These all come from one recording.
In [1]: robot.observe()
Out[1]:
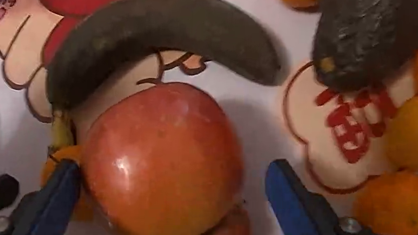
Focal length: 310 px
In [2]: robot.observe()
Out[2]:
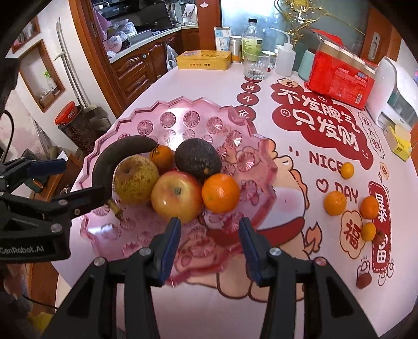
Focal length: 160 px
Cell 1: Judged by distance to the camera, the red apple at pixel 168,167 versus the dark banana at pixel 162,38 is closer.
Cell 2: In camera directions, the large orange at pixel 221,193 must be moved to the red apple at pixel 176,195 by 4.9 cm left, 0.4 cm down and 0.9 cm forward.
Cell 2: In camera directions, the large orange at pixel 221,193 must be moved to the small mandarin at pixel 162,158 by 8.3 cm left, 4.7 cm up and 6.4 cm forward.
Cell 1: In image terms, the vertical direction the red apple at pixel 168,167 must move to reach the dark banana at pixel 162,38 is up.
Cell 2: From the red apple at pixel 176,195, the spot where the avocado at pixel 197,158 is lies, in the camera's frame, 2.2 cm right, 4.5 cm up and 1.7 cm forward.
